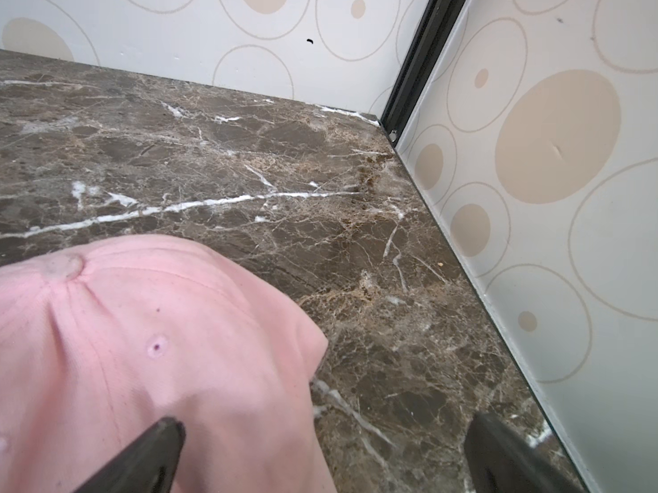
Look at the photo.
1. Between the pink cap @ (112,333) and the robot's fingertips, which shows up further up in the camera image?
the pink cap @ (112,333)
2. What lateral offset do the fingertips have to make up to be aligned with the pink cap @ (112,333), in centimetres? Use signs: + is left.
+8.5
